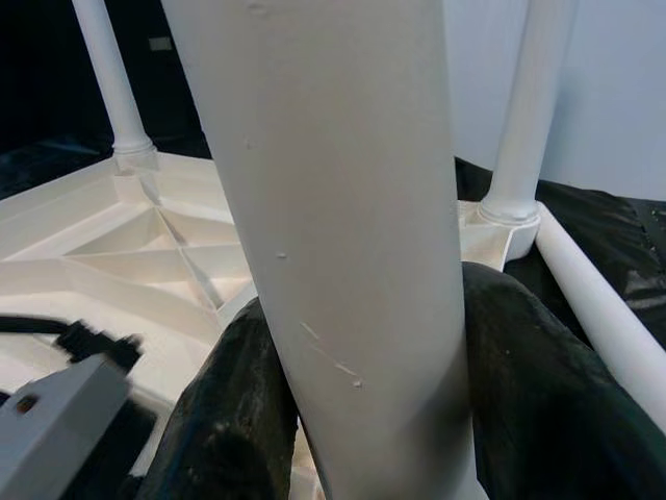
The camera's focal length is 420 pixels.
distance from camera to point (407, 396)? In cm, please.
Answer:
6.5
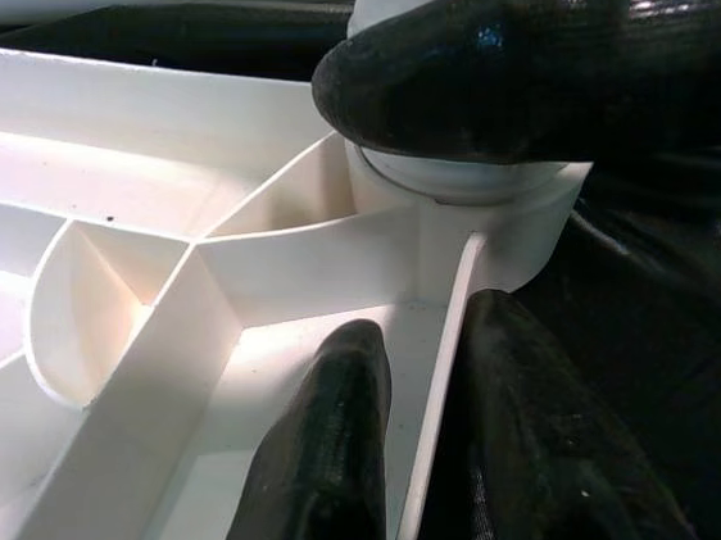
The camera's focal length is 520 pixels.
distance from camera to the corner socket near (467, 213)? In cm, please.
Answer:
10.3
